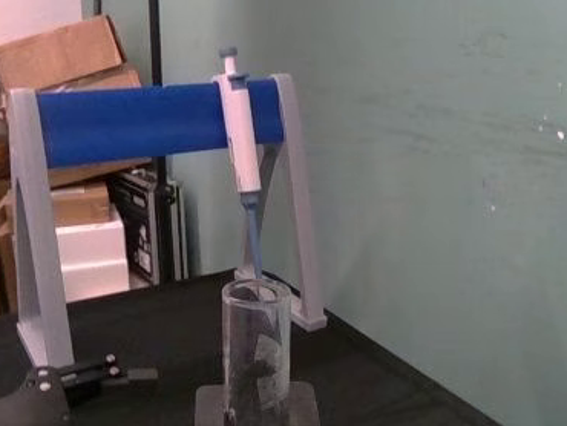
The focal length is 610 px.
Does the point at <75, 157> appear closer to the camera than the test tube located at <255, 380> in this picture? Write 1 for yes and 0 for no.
0
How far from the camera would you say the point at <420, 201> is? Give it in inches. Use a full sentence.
The camera sees the point at <420, 201> at a depth of 38.2in.
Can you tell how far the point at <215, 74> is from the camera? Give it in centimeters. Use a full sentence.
In this image, the depth of the point at <215, 74> is roughly 148.5cm.
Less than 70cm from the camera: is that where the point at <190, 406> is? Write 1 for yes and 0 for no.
1
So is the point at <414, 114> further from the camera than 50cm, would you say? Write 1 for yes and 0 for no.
1
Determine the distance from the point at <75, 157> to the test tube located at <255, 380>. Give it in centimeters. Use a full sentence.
The 3D distance between the point at <75, 157> and the test tube located at <255, 380> comes to 43.3cm.
